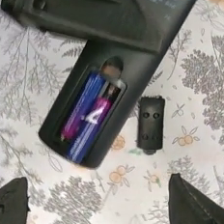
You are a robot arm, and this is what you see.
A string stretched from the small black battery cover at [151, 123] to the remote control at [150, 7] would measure 20.1 centimetres.
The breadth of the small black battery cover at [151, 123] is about 2.7 centimetres.
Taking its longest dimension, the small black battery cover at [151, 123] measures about 6.2 centimetres.
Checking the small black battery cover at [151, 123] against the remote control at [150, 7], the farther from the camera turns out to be the small black battery cover.
